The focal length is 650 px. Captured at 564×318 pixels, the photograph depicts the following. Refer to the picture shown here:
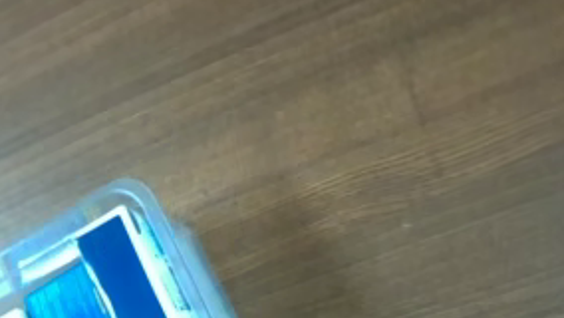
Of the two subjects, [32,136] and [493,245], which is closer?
[493,245]

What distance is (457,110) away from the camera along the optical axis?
432 millimetres

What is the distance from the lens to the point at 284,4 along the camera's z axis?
479mm

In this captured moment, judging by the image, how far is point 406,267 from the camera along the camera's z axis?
41.5 cm

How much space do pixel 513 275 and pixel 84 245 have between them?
25.9cm

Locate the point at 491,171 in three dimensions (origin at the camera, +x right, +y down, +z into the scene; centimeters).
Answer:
(13.6, 0.9, 41.7)

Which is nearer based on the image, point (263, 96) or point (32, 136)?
point (263, 96)

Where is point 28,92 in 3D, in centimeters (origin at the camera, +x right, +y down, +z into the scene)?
(-19.7, -5.1, 51.0)

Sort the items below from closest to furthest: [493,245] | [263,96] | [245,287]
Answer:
[493,245], [245,287], [263,96]

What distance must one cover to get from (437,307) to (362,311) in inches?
1.90

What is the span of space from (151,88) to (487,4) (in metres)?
0.246

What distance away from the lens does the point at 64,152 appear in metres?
0.490

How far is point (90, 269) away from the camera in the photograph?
1.133 ft

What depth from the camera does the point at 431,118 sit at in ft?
1.426

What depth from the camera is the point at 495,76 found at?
17.01 inches

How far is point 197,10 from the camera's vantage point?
0.494 meters

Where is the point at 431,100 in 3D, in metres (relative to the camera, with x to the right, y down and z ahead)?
(0.101, -0.039, 0.438)

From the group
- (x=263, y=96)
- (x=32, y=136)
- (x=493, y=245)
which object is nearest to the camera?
(x=493, y=245)

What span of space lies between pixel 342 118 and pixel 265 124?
0.055 m

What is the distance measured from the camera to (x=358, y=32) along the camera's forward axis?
1.513 feet

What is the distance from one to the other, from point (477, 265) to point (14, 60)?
1.258 ft

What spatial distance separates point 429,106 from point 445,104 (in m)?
0.011

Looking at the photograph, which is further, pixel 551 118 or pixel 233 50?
pixel 233 50
